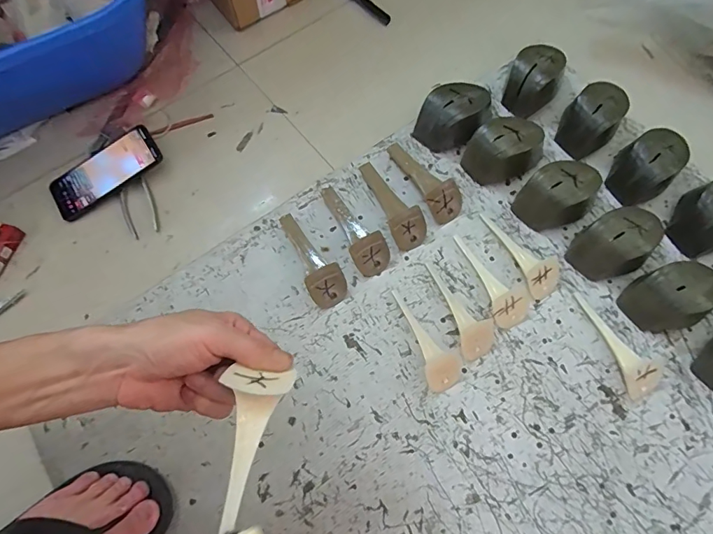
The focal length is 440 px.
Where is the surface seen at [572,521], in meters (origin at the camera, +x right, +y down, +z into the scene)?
(0.229, 0.269, 0.457)

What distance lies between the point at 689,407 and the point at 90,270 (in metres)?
0.766

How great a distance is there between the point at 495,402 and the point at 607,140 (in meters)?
0.409

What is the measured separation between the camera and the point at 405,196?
619 millimetres

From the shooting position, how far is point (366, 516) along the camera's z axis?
469mm

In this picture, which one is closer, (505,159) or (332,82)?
(505,159)

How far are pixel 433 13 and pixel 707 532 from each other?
800 mm

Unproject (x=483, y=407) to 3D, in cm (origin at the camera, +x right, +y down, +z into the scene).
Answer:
(14.8, 16.4, 50.4)

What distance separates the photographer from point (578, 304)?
1.783 ft

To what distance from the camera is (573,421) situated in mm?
491

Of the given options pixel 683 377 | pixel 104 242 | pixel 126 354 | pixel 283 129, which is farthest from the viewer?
pixel 283 129

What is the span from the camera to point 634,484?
1.528 ft

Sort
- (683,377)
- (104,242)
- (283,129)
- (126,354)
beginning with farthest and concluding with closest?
1. (283,129)
2. (104,242)
3. (683,377)
4. (126,354)

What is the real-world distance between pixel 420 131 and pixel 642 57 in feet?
1.299

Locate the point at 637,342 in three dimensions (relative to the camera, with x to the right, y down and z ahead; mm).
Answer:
(340, 91, 520)

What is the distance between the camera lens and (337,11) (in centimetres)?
76.8

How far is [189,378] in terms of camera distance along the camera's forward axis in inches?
12.46

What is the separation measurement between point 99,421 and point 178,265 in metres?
0.207

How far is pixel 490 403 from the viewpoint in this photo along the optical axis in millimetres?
506

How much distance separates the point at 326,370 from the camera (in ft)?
1.741

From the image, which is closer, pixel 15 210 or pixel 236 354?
pixel 236 354

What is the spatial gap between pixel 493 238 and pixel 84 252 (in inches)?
22.06

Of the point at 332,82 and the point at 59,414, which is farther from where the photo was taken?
the point at 332,82
